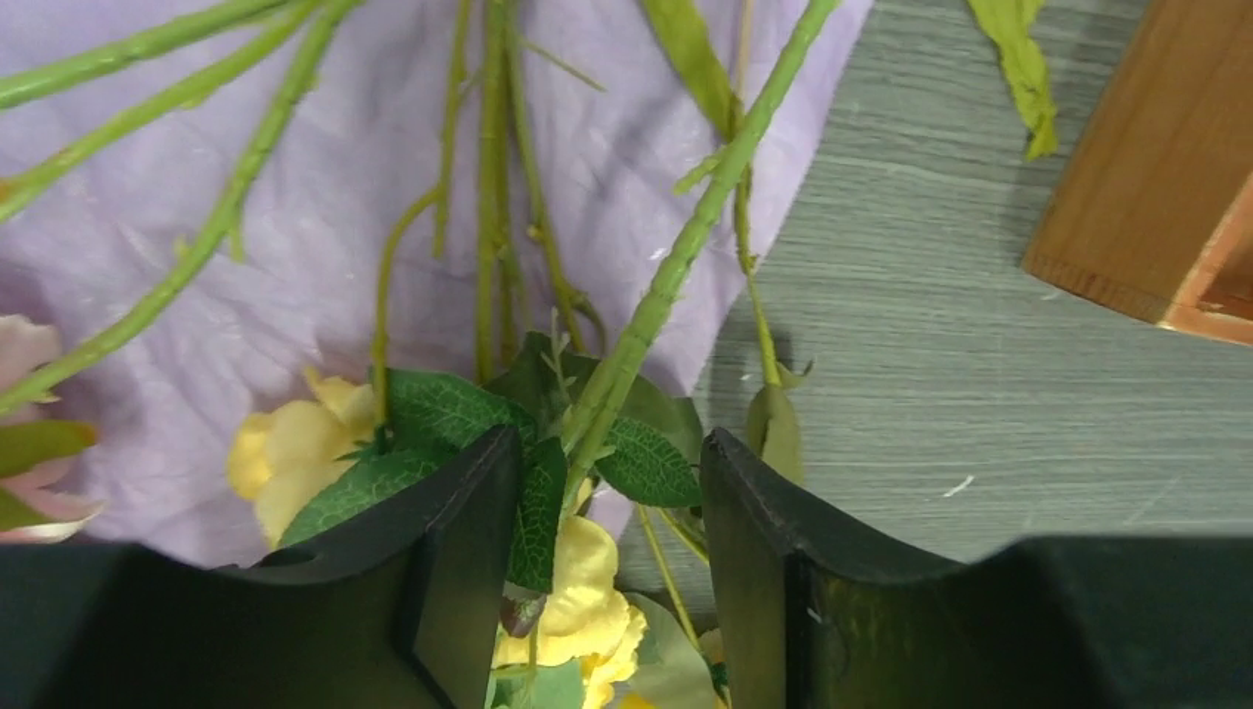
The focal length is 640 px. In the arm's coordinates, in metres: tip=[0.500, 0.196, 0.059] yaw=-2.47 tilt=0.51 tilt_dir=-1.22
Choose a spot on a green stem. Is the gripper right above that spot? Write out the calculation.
Green stem: pixel (89, 353)
Spot straight below the gripper: (605, 439)
Error right in the image ≈ -0.125 m
Error up in the image ≈ 0.016 m
Image right, in the arm's axes = (cos(yaw), sin(yaw)) = (cos(-2.47), sin(-2.47)) = (-0.783, -0.622)
Image up, in the arm's axes = (-sin(yaw), cos(yaw)) = (0.622, -0.783)
Move = error right × image right + error up × image up = -0.125 × (-0.783, -0.622) + 0.016 × (0.622, -0.783) = (0.108, 0.065) m
New position = tip + move = (0.500, 0.196) + (0.108, 0.065) = (0.608, 0.261) m
Distance to move = √(0.108² + 0.065²) = 0.126 m
Lined up (within 0.02 m)? 0.126 ≥ 0.02, so no
